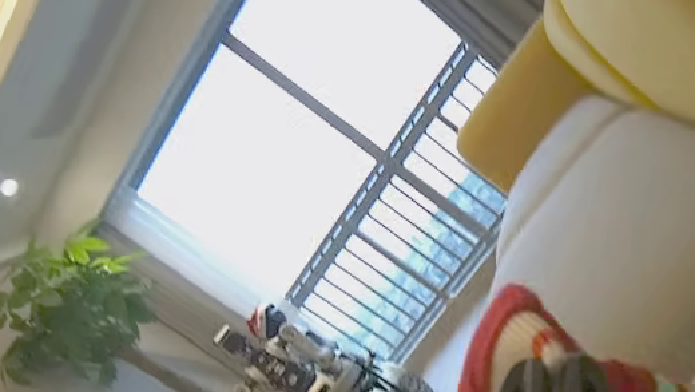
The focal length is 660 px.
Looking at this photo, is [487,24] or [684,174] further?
[487,24]

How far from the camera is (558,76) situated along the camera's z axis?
2629mm

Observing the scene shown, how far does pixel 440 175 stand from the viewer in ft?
13.08

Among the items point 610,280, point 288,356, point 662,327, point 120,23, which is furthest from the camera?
point 120,23

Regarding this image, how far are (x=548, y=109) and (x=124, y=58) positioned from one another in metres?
2.48

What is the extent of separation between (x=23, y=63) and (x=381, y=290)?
206.8cm

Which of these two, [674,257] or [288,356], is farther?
[288,356]

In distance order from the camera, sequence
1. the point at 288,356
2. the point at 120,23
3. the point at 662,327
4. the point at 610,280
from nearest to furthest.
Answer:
the point at 662,327
the point at 610,280
the point at 288,356
the point at 120,23

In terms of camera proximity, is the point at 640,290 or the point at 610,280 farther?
the point at 610,280

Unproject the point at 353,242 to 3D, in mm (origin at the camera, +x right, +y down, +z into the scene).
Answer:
(36, 287, 4235)

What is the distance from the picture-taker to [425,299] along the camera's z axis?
4.16m

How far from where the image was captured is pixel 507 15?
3.49 m

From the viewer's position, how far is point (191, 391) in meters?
3.72

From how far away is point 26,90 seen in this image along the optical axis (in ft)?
12.37

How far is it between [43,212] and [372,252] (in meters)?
1.90

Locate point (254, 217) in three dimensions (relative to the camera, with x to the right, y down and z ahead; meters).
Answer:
(-0.542, 0.146, 4.402)

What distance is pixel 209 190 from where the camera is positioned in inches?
175.00

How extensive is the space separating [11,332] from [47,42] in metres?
1.40

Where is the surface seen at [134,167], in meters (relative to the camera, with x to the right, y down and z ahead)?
(-1.189, -0.131, 4.427)

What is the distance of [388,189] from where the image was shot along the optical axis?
4.10 meters

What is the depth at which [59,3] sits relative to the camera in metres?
3.59

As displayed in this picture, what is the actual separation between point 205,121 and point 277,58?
1.916 ft

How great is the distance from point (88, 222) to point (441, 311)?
2109mm
